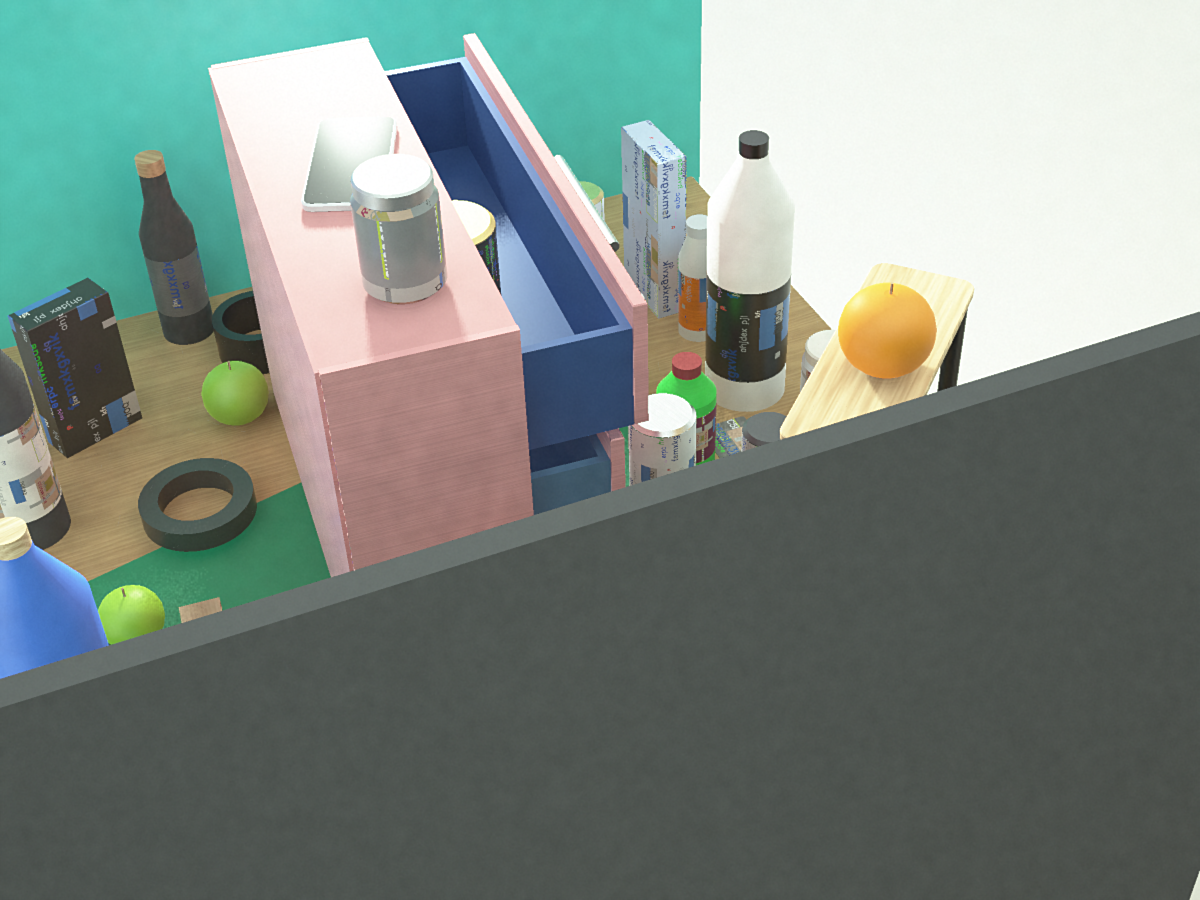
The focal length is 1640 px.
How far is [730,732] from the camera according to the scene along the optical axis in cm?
108.0

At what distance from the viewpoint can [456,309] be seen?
125.1cm

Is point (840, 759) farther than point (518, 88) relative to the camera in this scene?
No

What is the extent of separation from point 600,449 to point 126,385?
2.109 ft

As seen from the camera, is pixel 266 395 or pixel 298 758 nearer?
pixel 298 758

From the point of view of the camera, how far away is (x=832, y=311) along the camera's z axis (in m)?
3.191

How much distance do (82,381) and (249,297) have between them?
9.54 inches

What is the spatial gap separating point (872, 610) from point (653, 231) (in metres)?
0.862

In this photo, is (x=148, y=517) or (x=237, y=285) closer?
(x=148, y=517)

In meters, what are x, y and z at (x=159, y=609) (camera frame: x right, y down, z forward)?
(-0.408, 0.148, 1.516)

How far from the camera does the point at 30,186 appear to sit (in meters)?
1.794

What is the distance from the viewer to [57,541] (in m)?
1.646

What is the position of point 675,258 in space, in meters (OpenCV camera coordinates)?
(0.086, -0.218, 1.864)

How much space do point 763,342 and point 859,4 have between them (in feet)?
8.998

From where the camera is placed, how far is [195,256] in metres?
1.842

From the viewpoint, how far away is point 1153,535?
1.141 meters

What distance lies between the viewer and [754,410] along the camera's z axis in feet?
5.818
